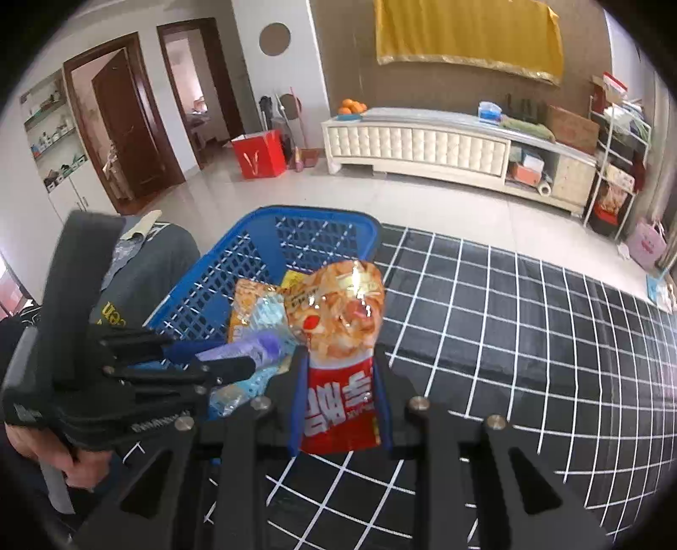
(1) Can you see the upright orange-and-red crinkly snack bag? Return JSON.
Solution: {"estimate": true}
